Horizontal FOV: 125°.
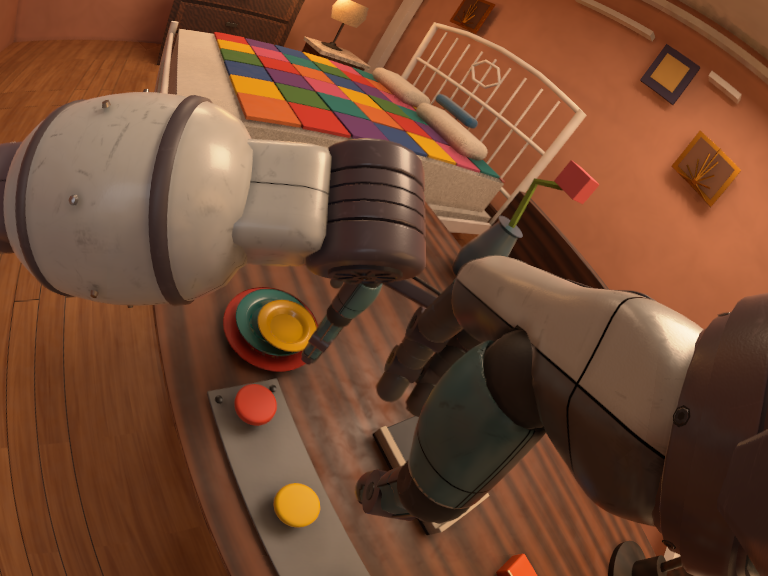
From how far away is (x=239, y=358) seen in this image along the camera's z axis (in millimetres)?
456

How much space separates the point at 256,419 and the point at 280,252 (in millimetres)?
258

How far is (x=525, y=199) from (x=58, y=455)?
1496 mm

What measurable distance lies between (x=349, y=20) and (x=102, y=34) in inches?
118.76

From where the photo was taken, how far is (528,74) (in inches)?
112.54

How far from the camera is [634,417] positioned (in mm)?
53

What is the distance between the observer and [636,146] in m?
2.208

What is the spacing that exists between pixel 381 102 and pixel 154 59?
2.663m

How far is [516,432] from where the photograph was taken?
0.087 meters

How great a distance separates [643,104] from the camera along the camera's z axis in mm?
2079

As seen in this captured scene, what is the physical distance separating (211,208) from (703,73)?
342.3 centimetres

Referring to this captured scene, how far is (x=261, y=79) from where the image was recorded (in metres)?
1.555

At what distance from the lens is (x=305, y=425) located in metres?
0.439

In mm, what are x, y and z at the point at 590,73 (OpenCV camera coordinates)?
(1857, -1929, 2379)

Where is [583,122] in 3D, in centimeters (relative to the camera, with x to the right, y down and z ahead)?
(176.5, -146.4, 253.6)

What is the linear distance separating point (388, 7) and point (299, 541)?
5.636m

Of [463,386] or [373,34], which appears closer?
[463,386]

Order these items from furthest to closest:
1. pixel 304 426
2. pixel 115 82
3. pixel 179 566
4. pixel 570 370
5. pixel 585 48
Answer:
1. pixel 585 48
2. pixel 115 82
3. pixel 179 566
4. pixel 304 426
5. pixel 570 370

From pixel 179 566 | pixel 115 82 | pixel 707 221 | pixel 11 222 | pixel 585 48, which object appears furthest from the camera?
pixel 585 48

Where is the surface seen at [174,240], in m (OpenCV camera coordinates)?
(-0.104, -0.024, 0.153)

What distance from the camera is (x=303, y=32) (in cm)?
379.5

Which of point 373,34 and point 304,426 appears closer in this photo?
point 304,426

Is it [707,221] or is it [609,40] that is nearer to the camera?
[707,221]
